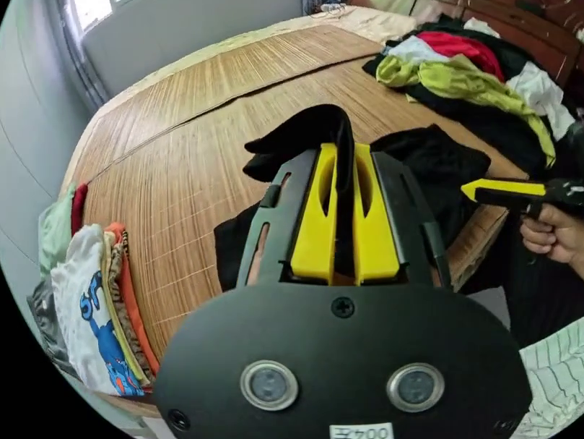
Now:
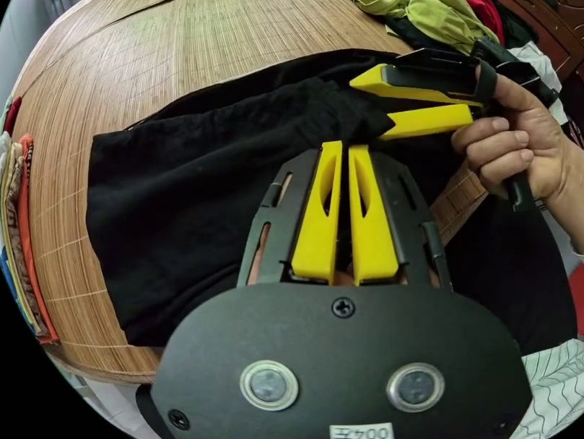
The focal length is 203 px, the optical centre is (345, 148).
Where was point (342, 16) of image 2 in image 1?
[372, 97]
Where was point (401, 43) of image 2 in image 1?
[422, 108]
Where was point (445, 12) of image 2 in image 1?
[450, 73]
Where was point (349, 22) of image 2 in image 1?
[379, 101]
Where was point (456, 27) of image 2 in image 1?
[461, 83]
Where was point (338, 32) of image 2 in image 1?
[374, 114]
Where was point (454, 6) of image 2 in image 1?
[455, 66]
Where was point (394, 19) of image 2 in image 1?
[411, 87]
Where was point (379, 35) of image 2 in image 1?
[404, 107]
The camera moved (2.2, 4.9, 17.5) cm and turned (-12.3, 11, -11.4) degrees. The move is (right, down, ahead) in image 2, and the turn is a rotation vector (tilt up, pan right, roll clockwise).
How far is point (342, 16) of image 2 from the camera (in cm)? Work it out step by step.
Match in image 1: (372, 97)
Lens distortion: too large to triangulate
Depth ≈ 51.0 cm
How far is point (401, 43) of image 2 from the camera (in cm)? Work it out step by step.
Match in image 1: (422, 108)
Lens distortion: too large to triangulate
Depth ≈ 51.1 cm
